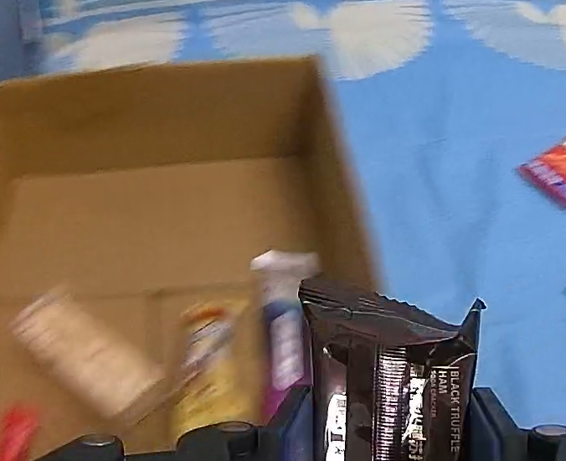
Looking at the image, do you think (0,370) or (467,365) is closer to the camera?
(467,365)

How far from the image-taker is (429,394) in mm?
142

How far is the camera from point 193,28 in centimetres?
72.3

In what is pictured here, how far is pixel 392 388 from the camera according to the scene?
0.143 m

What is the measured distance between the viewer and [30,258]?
18.55 inches

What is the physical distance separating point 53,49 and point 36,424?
488 mm

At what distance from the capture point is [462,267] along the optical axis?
0.494m

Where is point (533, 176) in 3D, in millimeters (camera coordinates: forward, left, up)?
(556, -236, 53)

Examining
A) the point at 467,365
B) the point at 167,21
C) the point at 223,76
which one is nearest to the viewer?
the point at 467,365

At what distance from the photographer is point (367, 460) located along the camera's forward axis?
13.7 centimetres

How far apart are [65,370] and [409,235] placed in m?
0.300

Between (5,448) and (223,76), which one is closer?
(5,448)

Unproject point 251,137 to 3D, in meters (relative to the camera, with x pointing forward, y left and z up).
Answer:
(0.525, 0.028, 0.078)

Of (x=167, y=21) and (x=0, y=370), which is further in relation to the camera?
(x=167, y=21)

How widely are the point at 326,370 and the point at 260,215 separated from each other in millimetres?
355

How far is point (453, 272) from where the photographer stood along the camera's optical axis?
0.491m

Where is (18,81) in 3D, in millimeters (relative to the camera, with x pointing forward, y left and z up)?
(464, 218, 119)

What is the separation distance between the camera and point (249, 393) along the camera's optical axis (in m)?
0.394

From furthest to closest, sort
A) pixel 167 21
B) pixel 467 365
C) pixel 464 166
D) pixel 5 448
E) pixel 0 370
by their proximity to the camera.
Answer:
pixel 167 21 > pixel 464 166 > pixel 0 370 > pixel 5 448 > pixel 467 365

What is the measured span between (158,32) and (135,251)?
13.76 inches

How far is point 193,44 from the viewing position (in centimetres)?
71.2

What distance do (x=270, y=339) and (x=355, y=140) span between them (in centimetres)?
26.1

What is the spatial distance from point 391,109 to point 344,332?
510mm
